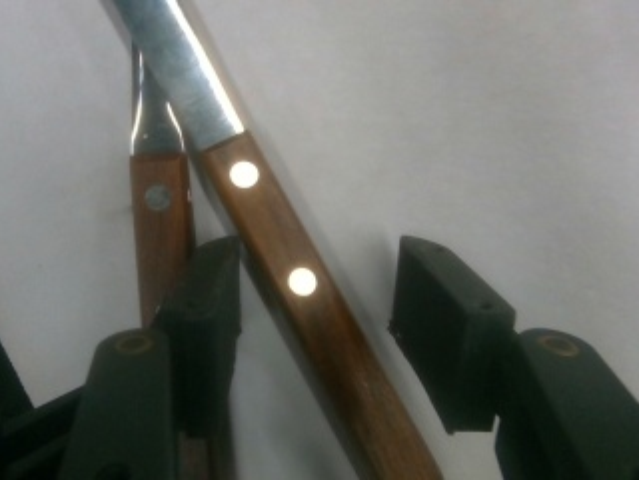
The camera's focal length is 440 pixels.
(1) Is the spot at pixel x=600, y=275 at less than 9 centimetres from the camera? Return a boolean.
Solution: False
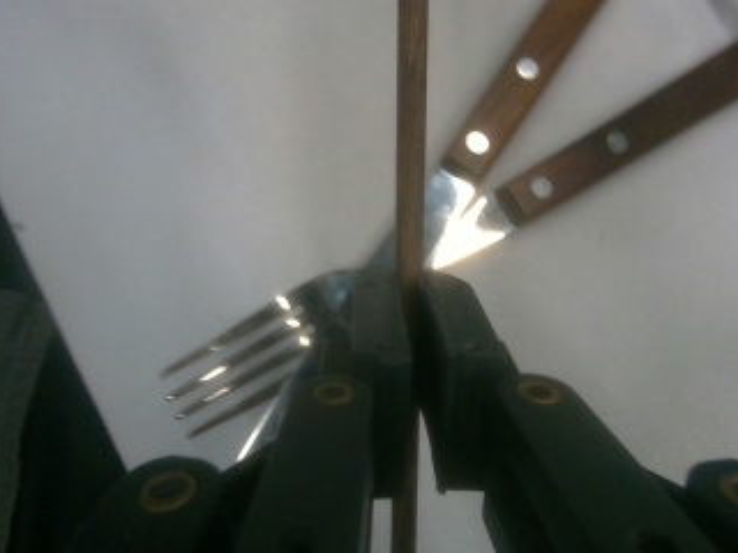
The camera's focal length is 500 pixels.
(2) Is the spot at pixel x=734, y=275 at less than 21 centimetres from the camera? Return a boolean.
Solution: True
